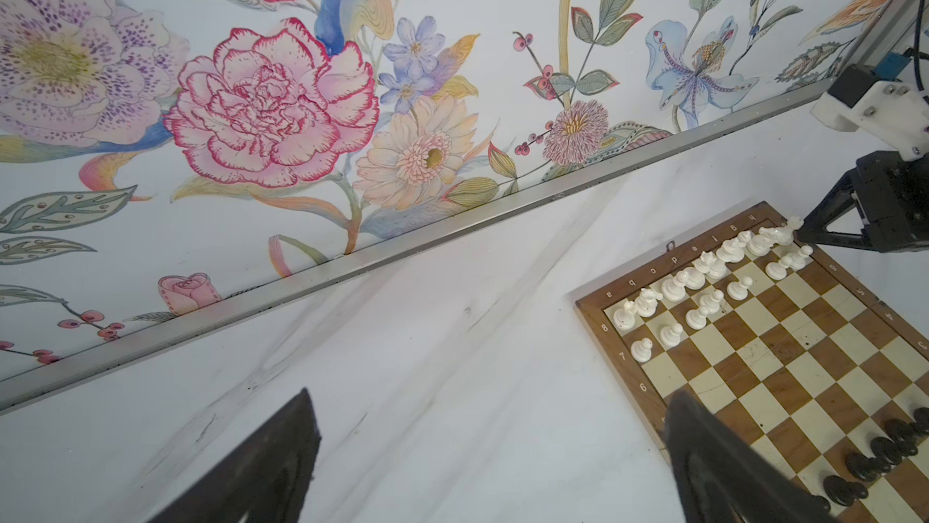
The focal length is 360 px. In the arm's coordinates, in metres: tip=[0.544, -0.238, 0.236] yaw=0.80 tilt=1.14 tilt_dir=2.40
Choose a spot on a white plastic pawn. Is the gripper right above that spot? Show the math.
White plastic pawn: pixel (695, 317)
Where the gripper would land: (504, 483)
Gap right in the picture: about 0.171 m
Gap up in the picture: about 0.106 m
Picture right, in the arm's axes = (cos(yaw), sin(yaw)) = (cos(0.80), sin(0.80)) = (0.697, 0.717)
Picture up, in the arm's axes = (-sin(yaw), cos(yaw)) = (-0.717, 0.697)
Move = gap right * picture right + gap up * picture up = 0.171 * (0.697, 0.717) + 0.106 * (-0.717, 0.697) = (0.043, 0.196) m
New position = tip + move = (0.544, -0.238) + (0.043, 0.196) = (0.587, -0.042) m
Distance to move = sqrt(0.043^2 + 0.196^2) = 0.201 m
Lined up (within 0.02 m)? 0.201 >= 0.02, so no
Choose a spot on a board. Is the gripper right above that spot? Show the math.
Board: pixel (805, 363)
Where the gripper would land: (504, 483)
Gap right in the picture: about 0.246 m
Gap up in the picture: about 0.069 m
Picture right, in the arm's axes = (cos(yaw), sin(yaw)) = (cos(0.80), sin(0.80)) = (0.697, 0.717)
Picture up, in the arm's axes = (-sin(yaw), cos(yaw)) = (-0.717, 0.697)
Move = gap right * picture right + gap up * picture up = 0.246 * (0.697, 0.717) + 0.069 * (-0.717, 0.697) = (0.122, 0.224) m
New position = tip + move = (0.544, -0.238) + (0.122, 0.224) = (0.666, -0.014) m
Distance to move = sqrt(0.122^2 + 0.224^2) = 0.255 m
Lined up (within 0.02 m)? 0.255 >= 0.02, so no
